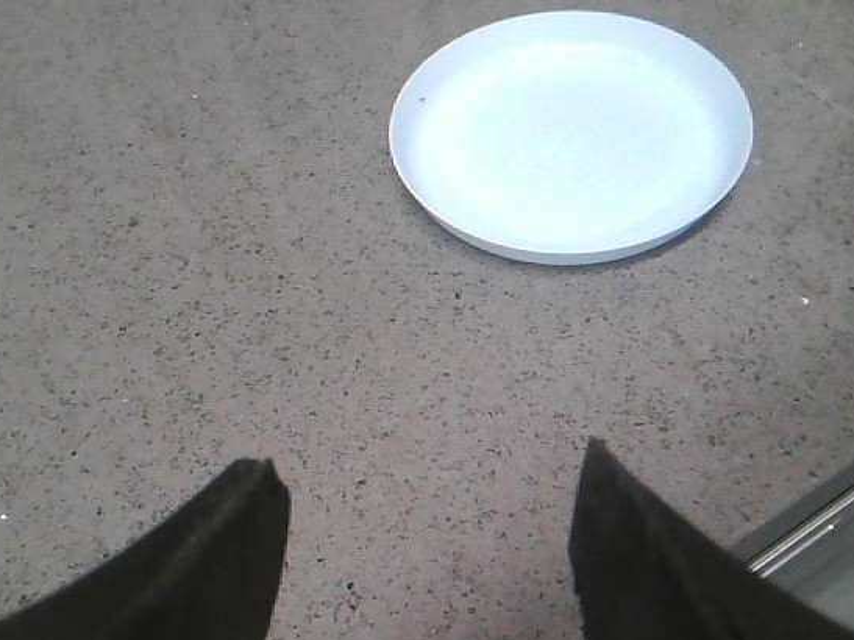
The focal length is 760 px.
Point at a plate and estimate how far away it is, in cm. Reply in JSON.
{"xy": [564, 136], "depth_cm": 41.2}
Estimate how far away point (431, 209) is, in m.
0.368
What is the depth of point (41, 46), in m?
0.516
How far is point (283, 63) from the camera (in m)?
0.480
